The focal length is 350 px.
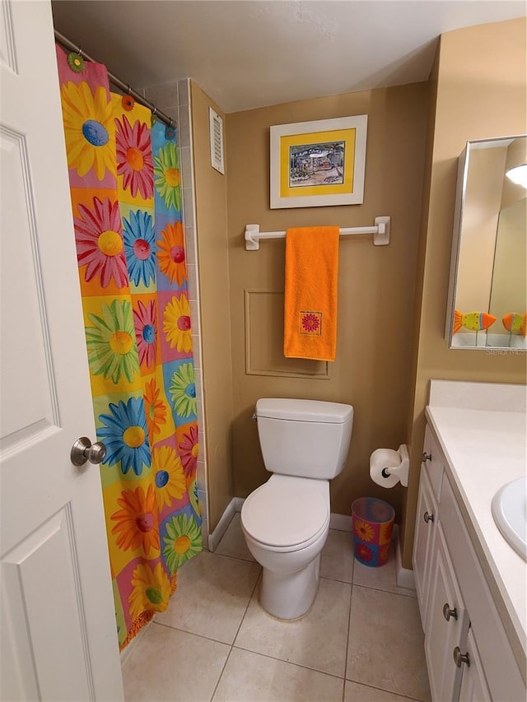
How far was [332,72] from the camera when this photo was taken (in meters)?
1.44

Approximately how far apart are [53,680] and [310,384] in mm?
1428

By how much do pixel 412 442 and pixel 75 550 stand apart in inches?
49.8

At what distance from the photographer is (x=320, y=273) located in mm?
1679

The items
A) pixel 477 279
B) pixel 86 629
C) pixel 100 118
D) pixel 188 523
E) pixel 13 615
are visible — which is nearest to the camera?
pixel 13 615

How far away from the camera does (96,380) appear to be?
116 cm

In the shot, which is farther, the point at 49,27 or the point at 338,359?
the point at 338,359

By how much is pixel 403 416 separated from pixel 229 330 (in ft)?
3.31

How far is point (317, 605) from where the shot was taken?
1540 millimetres

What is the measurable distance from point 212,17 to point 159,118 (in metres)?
0.38

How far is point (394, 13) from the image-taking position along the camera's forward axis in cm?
113

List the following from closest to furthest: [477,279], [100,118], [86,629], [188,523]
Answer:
[86,629] → [100,118] → [477,279] → [188,523]

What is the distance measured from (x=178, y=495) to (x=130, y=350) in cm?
74

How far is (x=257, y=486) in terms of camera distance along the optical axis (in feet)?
6.90

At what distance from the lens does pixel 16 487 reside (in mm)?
689

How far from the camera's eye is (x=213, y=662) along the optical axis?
132cm

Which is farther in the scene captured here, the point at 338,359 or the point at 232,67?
the point at 338,359

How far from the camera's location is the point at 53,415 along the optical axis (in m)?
0.78

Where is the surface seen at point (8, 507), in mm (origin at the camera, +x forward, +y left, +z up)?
(671, 482, -296)

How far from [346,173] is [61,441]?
5.17 feet

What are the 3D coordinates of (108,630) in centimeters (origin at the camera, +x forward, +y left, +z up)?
(97, 43, -77)

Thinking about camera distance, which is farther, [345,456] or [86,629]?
[345,456]

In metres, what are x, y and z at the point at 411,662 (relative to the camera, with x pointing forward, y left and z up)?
(1.31, -0.54, -1.15)
